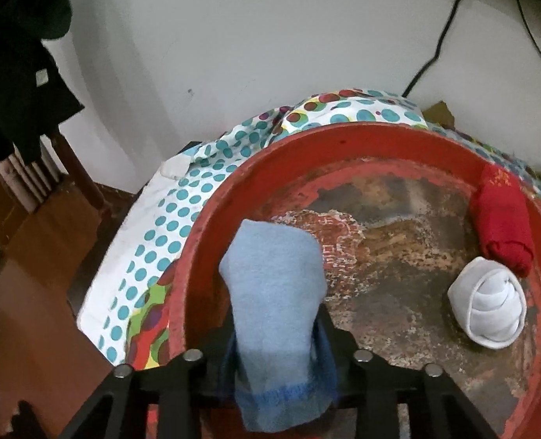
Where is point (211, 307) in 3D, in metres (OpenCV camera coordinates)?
(-0.034, 0.049, 0.127)

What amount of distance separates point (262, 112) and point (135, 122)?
18.81 inches

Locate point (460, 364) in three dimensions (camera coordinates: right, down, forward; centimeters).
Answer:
(12.1, 8.8, 9.5)

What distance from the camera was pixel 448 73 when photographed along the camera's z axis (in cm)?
23.7

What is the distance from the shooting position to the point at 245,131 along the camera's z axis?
17.25 inches

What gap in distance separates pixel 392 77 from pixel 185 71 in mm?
424

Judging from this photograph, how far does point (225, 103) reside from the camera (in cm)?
48.1

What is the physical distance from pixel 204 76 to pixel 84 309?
1.679ft

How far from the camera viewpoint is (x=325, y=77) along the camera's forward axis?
1.150ft

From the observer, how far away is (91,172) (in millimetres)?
1168

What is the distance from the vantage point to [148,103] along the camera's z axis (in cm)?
57.1

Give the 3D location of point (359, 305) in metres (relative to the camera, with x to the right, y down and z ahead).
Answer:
(0.055, 0.053, 0.134)

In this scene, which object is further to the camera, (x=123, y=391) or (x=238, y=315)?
(x=238, y=315)

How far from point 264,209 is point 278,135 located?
0.479 feet

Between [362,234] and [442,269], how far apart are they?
6.9 cm

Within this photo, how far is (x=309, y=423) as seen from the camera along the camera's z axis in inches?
3.58

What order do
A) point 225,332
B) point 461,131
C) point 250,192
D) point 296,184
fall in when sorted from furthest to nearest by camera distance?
point 461,131 > point 296,184 > point 250,192 > point 225,332

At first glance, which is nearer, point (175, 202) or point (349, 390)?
point (349, 390)

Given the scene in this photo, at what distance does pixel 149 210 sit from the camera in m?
0.438

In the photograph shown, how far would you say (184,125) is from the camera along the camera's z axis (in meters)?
0.582

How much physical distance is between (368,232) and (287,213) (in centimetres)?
6.4

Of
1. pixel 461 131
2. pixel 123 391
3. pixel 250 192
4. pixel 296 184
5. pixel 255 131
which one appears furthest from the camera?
pixel 255 131

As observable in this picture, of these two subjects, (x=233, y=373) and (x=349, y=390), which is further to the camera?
(x=233, y=373)
